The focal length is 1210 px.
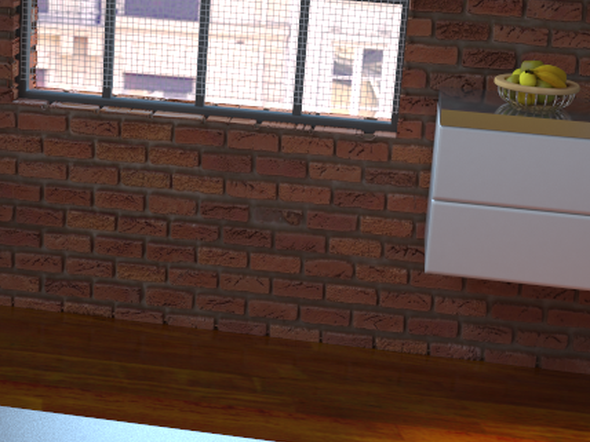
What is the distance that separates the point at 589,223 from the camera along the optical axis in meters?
3.39

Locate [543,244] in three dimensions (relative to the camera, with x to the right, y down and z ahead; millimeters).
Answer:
(686, 61, 3426)

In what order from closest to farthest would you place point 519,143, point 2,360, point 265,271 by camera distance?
point 519,143 → point 2,360 → point 265,271

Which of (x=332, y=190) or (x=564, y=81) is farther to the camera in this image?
(x=332, y=190)

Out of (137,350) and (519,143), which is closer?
(519,143)

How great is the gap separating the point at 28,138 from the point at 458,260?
1.42 metres

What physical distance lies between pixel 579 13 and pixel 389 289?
1031mm

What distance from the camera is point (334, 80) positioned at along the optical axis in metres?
7.39

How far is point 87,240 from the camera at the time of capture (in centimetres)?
392

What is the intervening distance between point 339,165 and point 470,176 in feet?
1.69

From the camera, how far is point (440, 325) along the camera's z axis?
153 inches

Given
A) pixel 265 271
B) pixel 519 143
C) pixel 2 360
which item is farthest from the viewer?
pixel 265 271

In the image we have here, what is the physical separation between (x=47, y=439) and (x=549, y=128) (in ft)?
7.42

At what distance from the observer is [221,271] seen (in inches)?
154

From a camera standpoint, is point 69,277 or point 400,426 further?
point 69,277

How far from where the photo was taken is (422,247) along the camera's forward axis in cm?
382

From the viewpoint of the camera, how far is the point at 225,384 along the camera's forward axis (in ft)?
11.8

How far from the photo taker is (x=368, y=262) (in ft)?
12.7

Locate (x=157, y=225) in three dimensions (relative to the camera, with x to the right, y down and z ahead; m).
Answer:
(-0.44, 0.01, 3.88)

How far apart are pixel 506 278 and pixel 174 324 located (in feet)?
3.68

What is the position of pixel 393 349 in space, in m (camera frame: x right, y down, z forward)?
(0.31, 0.40, 3.93)

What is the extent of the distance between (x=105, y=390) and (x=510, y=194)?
1.27 meters

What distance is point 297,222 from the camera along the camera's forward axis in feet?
12.6
